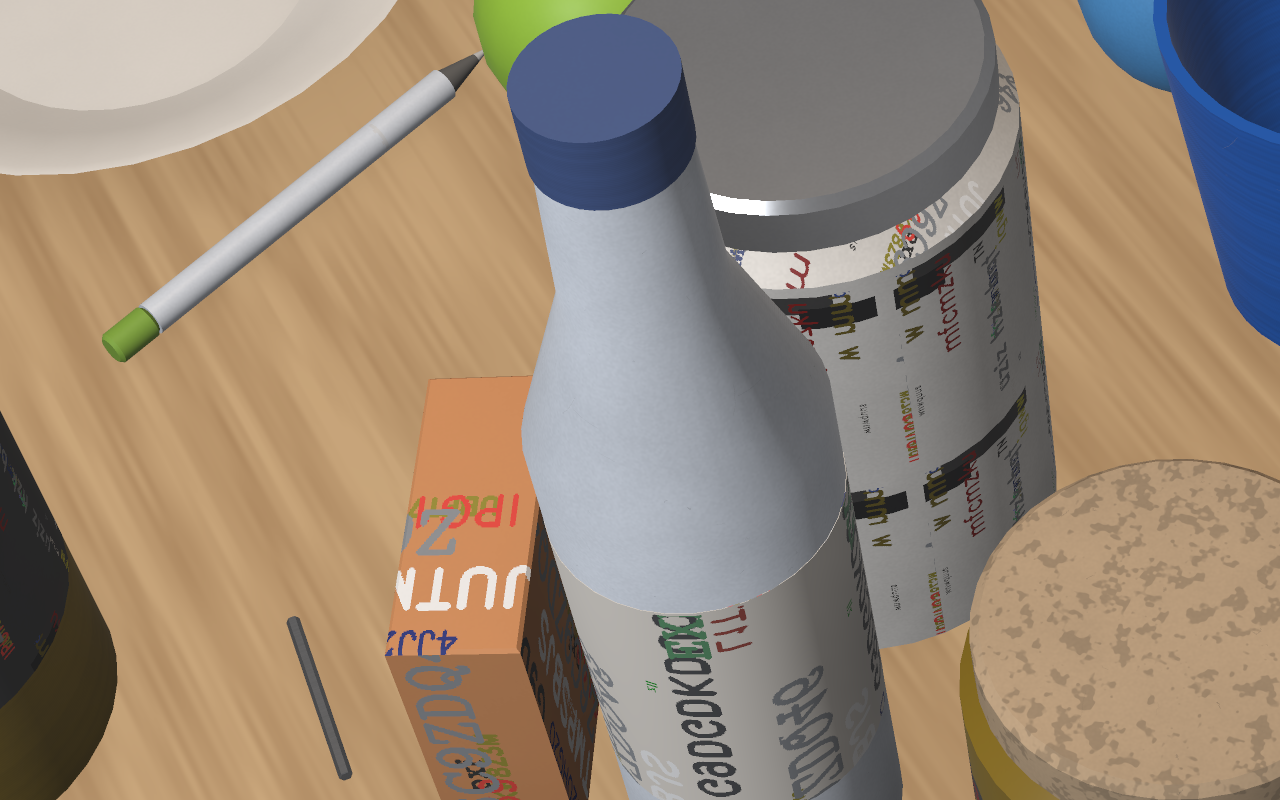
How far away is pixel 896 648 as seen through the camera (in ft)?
2.475

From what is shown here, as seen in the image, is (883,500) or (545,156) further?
(883,500)

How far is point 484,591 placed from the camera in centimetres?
68.6

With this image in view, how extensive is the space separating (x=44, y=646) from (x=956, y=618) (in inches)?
8.07

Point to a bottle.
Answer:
(687, 454)

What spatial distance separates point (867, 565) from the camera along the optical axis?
72.3cm

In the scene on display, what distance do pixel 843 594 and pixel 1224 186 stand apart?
6.21 inches

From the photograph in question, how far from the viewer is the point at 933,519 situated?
71.5 centimetres

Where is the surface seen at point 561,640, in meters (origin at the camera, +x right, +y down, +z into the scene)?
(-0.017, 0.052, 0.717)

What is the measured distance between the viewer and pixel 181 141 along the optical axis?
86.2 cm

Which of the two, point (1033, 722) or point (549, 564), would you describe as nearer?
point (1033, 722)

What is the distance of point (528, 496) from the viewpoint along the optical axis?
2.295ft

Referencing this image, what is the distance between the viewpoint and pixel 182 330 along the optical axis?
0.850 m

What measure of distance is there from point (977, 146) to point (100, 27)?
34.8cm

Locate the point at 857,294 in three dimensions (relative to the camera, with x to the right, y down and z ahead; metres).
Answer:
(0.043, -0.021, 0.653)

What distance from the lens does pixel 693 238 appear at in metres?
0.576

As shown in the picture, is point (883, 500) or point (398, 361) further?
point (398, 361)

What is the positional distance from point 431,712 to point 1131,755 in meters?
0.157
